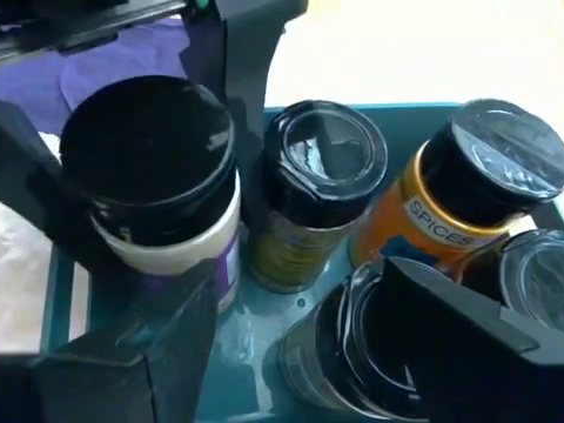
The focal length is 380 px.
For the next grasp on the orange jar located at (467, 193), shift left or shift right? Right.
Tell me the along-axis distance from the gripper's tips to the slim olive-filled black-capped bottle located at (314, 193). About 0.022 m.
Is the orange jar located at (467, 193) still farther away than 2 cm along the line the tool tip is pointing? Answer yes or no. Yes.
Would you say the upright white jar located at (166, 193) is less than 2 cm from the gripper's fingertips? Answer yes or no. No.
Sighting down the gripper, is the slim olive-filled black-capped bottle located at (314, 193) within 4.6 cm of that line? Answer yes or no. Yes.
